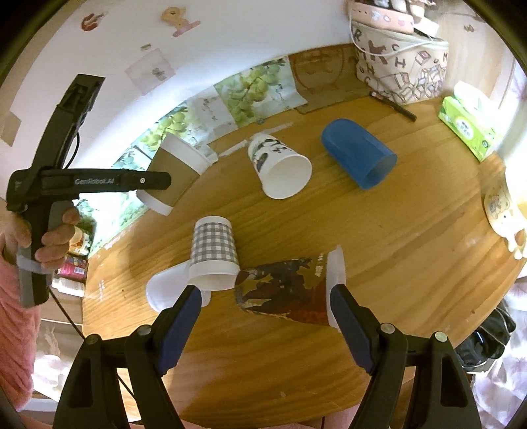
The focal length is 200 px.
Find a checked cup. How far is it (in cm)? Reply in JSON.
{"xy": [214, 254], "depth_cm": 22.9}
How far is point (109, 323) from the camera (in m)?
0.327
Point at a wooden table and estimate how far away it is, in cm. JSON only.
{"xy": [412, 251], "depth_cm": 21.5}
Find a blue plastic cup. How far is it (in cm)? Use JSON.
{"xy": [359, 152], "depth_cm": 22.5}
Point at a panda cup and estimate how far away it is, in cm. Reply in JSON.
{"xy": [280, 168], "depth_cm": 25.1}
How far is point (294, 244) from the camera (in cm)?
26.7
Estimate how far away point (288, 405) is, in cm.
19.6
